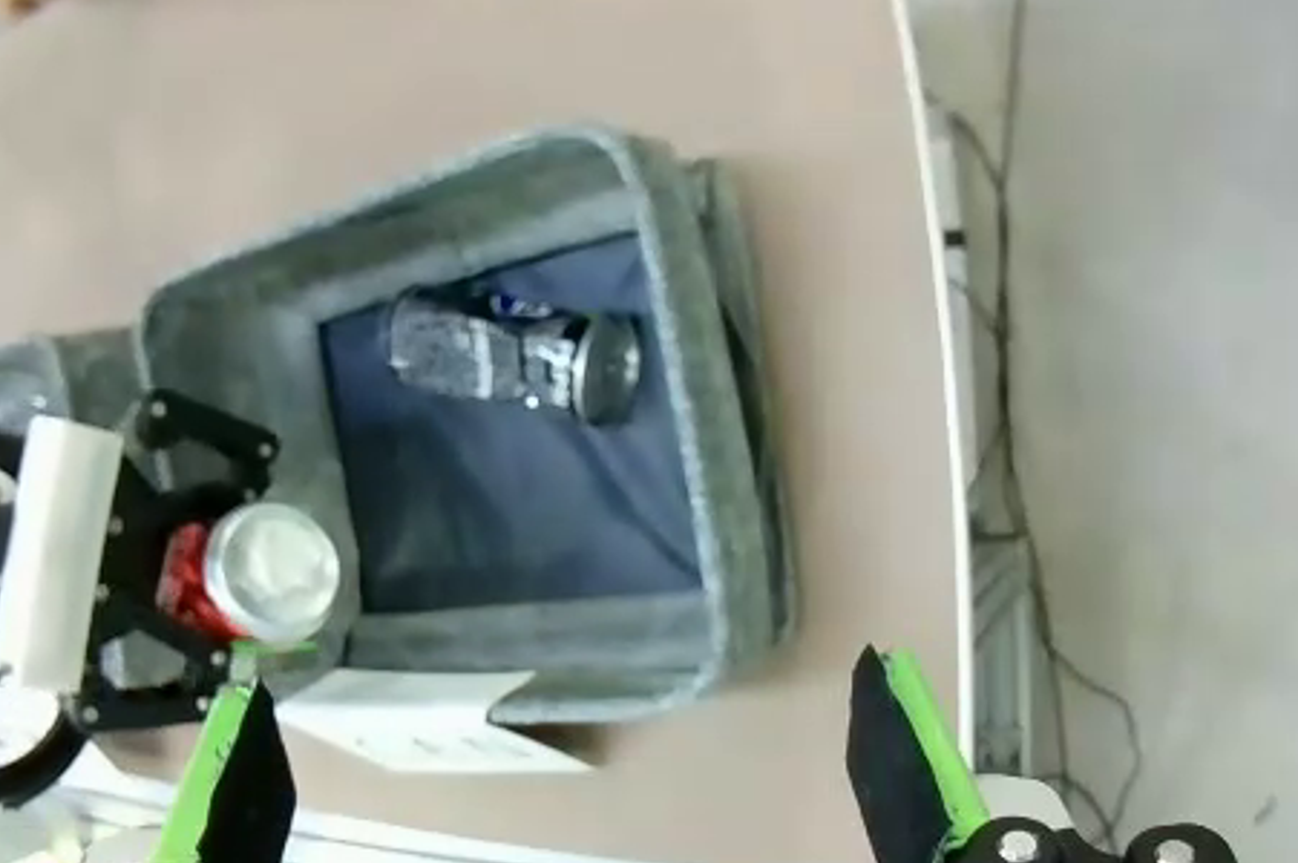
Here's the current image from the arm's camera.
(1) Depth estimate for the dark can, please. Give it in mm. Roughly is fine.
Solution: Maybe 464 millimeters.
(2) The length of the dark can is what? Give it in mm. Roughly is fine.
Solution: It comes to about 118 millimeters.
